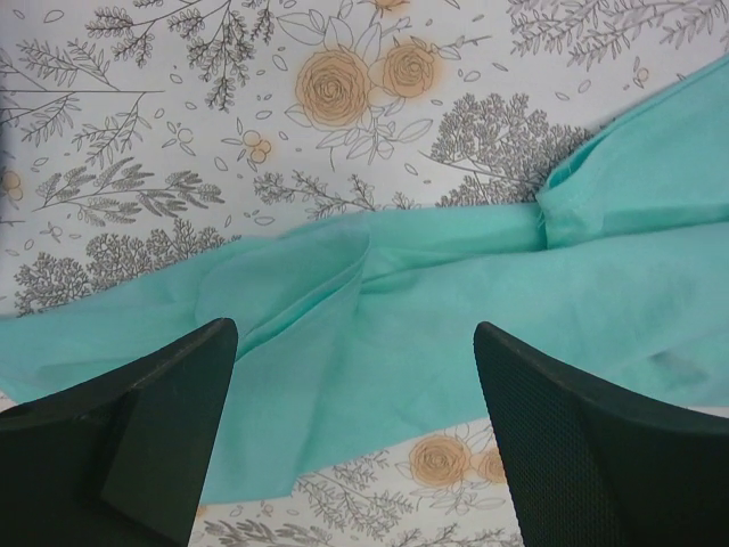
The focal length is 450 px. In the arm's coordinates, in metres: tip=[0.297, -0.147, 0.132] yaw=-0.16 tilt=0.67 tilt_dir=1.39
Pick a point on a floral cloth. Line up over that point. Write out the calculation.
Floral cloth: pixel (173, 128)
Going straight down, the gripper lands at: (351, 281)
Gap right in the picture ≈ -0.098 m
Gap up in the picture ≈ 0.078 m
Picture right, in the arm's axes = (cos(yaw), sin(yaw)) = (cos(-0.16), sin(-0.16)) = (0.987, -0.159)
Picture up, in the arm's axes = (-sin(yaw), cos(yaw)) = (0.159, 0.987)
Move = gap right × picture right + gap up × picture up = -0.098 × (0.987, -0.159) + 0.078 × (0.159, 0.987) = (-0.084, 0.093) m
Target = tip + move = (0.297, -0.147) + (-0.084, 0.093) = (0.213, -0.054) m
Distance to move = √((-0.084)² + 0.093²) = 0.125 m
Already lined up (within 0.02 m)? 0.125 ≥ 0.02, so no
